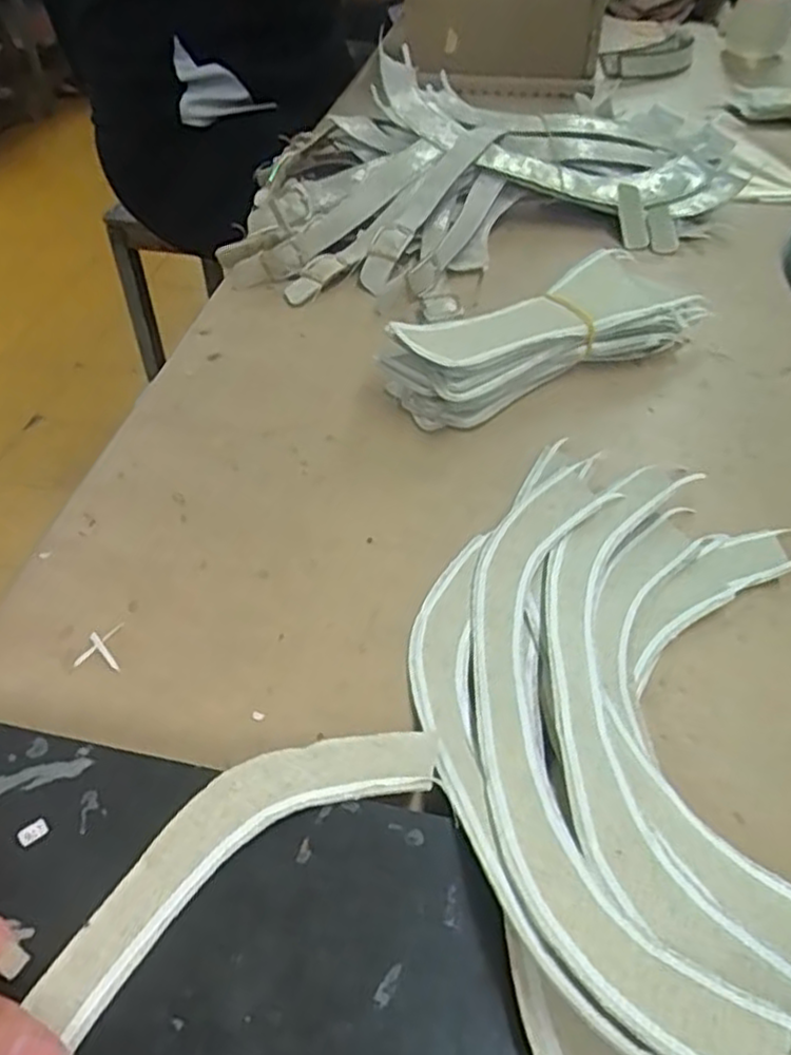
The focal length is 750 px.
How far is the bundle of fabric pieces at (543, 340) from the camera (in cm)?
41.8
